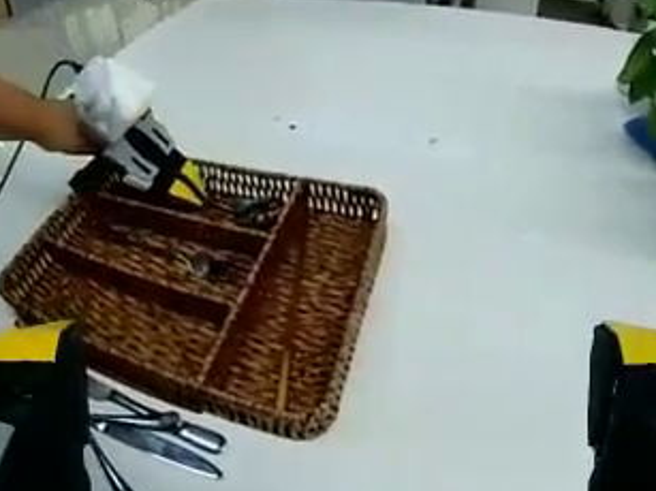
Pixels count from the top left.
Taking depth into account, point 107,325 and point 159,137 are 21.1 cm apart.
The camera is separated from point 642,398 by 7.5 cm.
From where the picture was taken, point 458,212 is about 54.0 cm away.
